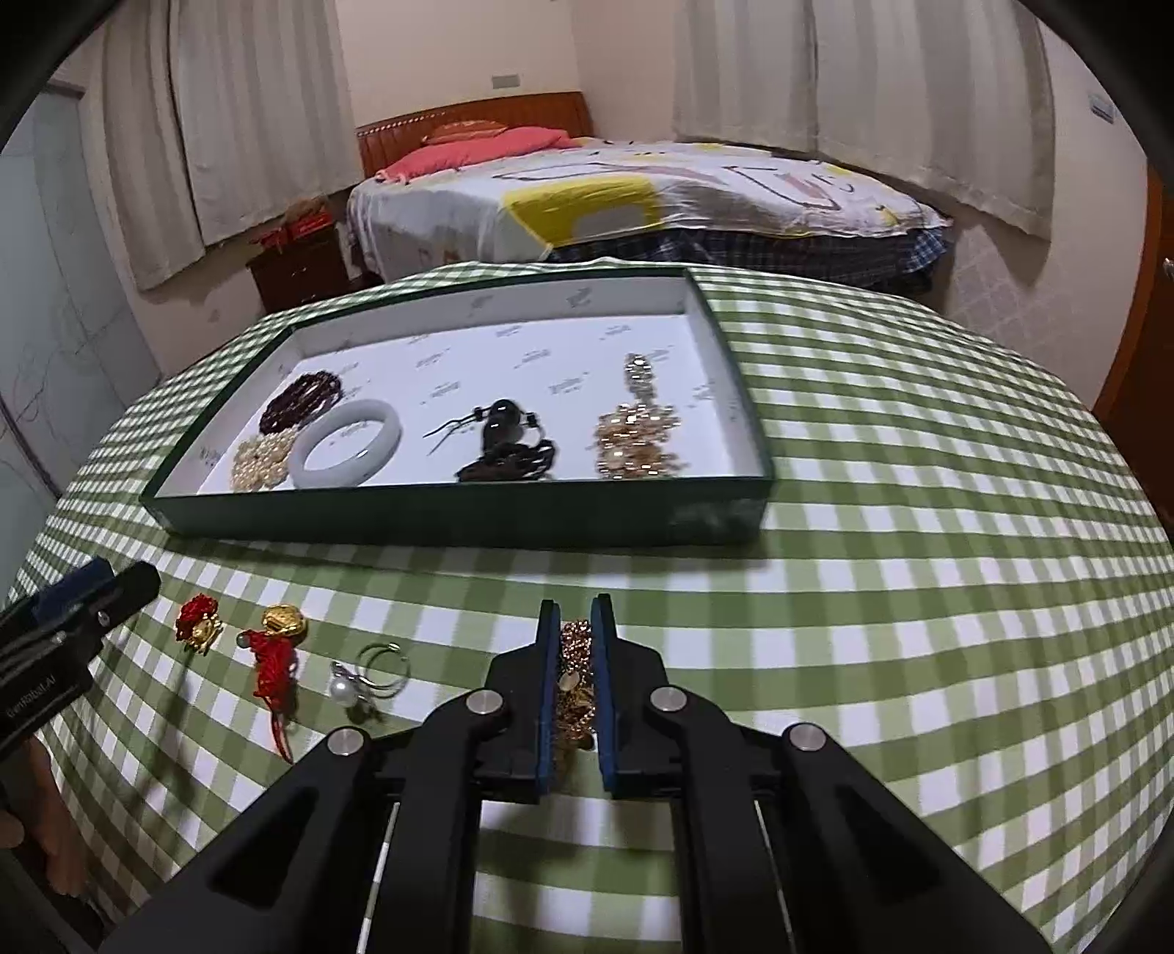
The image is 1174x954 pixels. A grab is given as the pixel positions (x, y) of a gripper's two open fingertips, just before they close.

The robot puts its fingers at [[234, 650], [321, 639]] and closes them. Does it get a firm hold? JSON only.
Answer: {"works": true}

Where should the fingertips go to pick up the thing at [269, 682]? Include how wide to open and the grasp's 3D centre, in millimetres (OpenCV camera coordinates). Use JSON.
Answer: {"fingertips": [[234, 663], [316, 652]], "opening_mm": 45, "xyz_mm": [-117, 61, 139]}

